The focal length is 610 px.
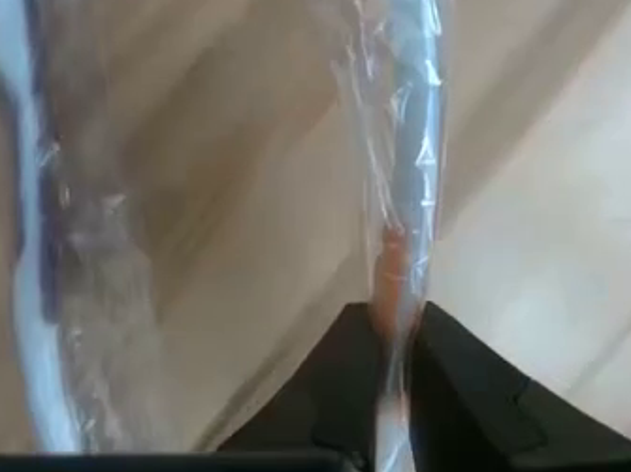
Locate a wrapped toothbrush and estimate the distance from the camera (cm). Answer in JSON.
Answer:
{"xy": [394, 106], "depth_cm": 11.3}

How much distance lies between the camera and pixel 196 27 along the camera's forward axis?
100 millimetres

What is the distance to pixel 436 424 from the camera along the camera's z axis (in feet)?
0.259

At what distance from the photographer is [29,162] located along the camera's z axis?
0.100 m

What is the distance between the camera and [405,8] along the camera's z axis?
10.5 centimetres

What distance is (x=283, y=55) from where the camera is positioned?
10.6 cm

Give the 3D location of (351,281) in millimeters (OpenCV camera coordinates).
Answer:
(8, 9, 128)

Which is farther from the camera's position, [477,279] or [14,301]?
[477,279]

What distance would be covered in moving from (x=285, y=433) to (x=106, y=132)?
63mm

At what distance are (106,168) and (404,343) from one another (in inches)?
2.25

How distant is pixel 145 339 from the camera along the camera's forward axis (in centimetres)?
11.7

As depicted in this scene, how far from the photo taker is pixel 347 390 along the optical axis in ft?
0.235

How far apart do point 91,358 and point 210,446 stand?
3.2 centimetres

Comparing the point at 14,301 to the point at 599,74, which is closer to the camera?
the point at 14,301

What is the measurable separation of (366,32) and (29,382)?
8.8 cm

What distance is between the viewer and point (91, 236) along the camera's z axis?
10.8cm

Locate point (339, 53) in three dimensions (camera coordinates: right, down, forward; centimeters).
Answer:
(0.4, -3.3, 10.9)
